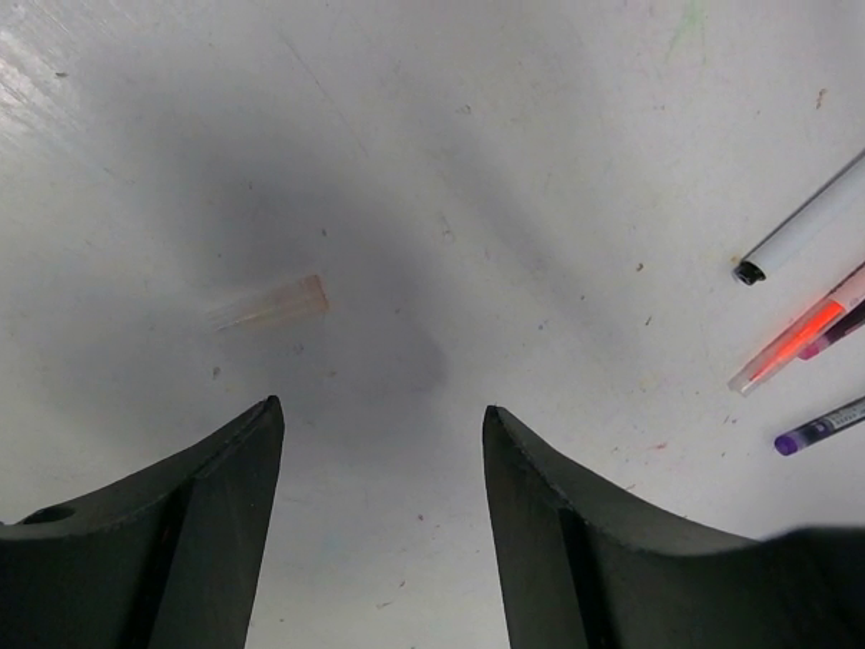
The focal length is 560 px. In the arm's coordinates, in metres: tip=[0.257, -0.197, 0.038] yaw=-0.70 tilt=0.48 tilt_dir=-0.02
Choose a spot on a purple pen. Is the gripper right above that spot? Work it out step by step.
Purple pen: pixel (851, 414)
Where the gripper would land: (350, 355)
Gap right in the image ~ 0.262 m
Gap up in the image ~ -0.092 m
Image right, in the arm's axes = (cos(yaw), sin(yaw)) = (cos(-0.70), sin(-0.70)) = (0.765, -0.644)
Image up, in the arm's axes = (-sin(yaw), cos(yaw)) = (0.644, 0.765)
Move = gap right * image right + gap up * image up = 0.262 * (0.765, -0.644) + (-0.092) * (0.644, 0.765) = (0.141, -0.239) m
Goal = tip + move = (0.257, -0.197) + (0.141, -0.239) = (0.398, -0.436) m
Distance to move = sqrt(0.141**2 + (-0.239)**2) = 0.277 m
Lined up (within 0.02 m)? 0.277 >= 0.02, so no
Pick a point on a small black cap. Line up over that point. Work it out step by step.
Small black cap: pixel (748, 272)
Where the gripper would land: (350, 355)
Gap right in the image ~ 0.150 m
Gap up in the image ~ 0.007 m
Image right, in the arm's axes = (cos(yaw), sin(yaw)) = (cos(-0.70), sin(-0.70)) = (0.765, -0.644)
Image up, in the arm's axes = (-sin(yaw), cos(yaw)) = (0.644, 0.765)
Move = gap right * image right + gap up * image up = 0.150 * (0.765, -0.644) + 0.007 * (0.644, 0.765) = (0.119, -0.091) m
Goal = tip + move = (0.257, -0.197) + (0.119, -0.091) = (0.376, -0.288) m
Distance to move = sqrt(0.119**2 + (-0.091)**2) = 0.150 m
Lined up before moving (within 0.02 m)? 0.150 >= 0.02, so no
